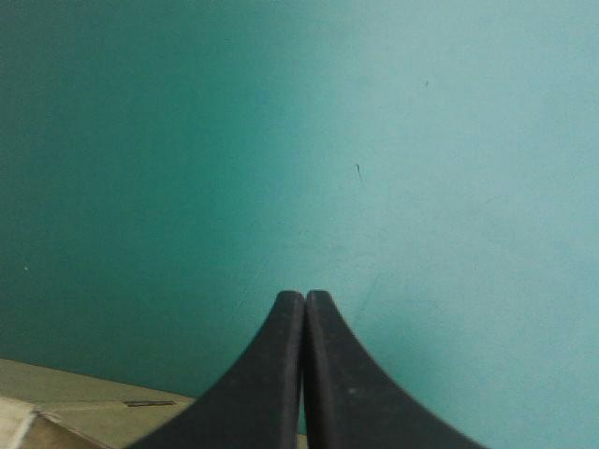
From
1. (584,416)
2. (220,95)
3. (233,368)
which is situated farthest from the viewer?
(220,95)

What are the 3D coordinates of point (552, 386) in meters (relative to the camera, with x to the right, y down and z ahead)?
(0.162, 0.117, 0.297)

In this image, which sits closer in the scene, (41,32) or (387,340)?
(387,340)

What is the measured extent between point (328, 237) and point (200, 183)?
119 millimetres

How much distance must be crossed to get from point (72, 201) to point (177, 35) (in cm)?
17.9

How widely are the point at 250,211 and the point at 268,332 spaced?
28.1 centimetres

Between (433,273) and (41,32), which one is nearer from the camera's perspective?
(433,273)

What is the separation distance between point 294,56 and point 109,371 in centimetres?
29.8

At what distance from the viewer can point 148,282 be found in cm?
37.5

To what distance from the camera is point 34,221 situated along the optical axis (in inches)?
16.15

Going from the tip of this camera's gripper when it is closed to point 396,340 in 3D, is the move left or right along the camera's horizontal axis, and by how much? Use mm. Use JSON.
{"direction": "right", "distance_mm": 67}

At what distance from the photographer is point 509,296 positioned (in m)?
0.315

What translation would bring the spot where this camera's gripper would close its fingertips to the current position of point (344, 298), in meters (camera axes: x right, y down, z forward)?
(0.033, 0.038, 0.217)

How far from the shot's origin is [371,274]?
340mm

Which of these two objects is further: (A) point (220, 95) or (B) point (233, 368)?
(A) point (220, 95)

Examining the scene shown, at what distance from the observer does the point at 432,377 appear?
0.313 meters

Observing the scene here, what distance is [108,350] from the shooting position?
14.41 inches

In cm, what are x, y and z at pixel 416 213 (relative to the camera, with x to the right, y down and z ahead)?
(8.7, 0.8, 34.4)

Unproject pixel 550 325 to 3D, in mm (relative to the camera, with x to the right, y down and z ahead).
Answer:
(165, 80, 306)

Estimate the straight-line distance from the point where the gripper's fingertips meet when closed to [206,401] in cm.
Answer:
5.4

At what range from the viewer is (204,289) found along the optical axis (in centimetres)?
36.4

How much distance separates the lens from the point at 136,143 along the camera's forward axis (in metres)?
0.411

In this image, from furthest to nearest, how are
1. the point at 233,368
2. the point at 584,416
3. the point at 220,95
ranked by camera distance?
the point at 220,95 > the point at 584,416 > the point at 233,368

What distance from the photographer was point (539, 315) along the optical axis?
1.013 ft

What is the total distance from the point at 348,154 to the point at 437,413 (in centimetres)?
19.4

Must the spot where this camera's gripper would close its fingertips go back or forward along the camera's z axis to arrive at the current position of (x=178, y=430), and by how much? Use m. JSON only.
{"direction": "back", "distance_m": 0.060}

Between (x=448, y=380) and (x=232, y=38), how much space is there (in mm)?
330
